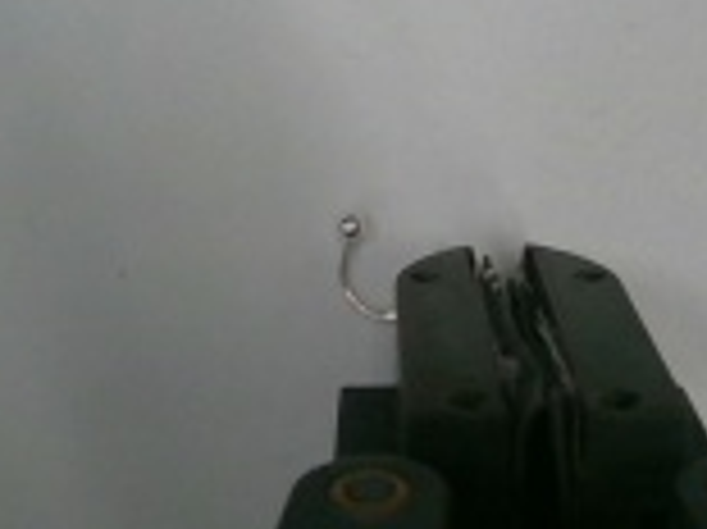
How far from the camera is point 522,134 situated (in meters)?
0.112

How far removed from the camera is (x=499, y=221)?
0.367ft

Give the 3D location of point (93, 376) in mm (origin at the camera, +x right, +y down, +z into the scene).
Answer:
(-30, 13, 116)

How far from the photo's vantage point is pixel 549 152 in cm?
11.1

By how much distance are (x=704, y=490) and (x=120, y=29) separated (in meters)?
0.085

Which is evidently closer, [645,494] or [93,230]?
[645,494]

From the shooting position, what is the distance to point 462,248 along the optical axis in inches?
4.38

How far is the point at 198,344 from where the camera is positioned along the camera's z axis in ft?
0.377

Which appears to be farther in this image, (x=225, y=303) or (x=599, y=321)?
(x=225, y=303)

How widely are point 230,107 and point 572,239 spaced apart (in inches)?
1.66

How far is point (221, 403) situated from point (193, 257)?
0.017 metres

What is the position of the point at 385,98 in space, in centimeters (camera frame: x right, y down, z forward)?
(0.4, -1.9, 11.4)

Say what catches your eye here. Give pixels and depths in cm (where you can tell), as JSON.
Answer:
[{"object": "small wire hook", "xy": [348, 225]}, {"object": "white mat", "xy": [134, 75], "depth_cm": 11.8}]

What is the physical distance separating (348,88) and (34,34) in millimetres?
38

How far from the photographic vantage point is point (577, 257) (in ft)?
0.355

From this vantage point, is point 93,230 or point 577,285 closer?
point 577,285

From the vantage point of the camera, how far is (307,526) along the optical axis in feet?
0.210

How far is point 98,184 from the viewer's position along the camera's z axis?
0.118 m
